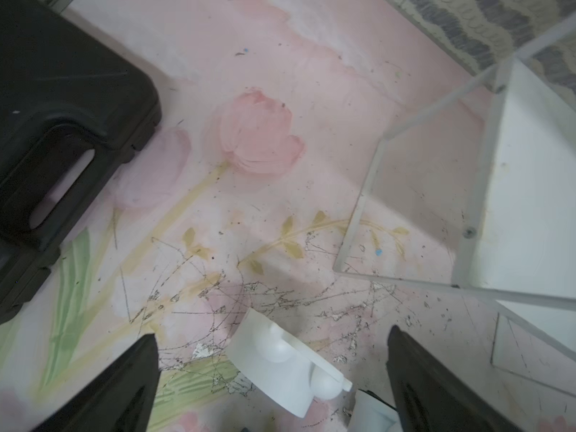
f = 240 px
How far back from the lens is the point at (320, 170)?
32.3 centimeters
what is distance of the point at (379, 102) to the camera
37.5 centimeters
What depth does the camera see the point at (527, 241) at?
18.2 centimeters
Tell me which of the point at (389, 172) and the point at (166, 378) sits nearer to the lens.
the point at (166, 378)
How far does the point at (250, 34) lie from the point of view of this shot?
31.6 centimeters
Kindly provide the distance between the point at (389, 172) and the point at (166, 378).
36.0 centimeters
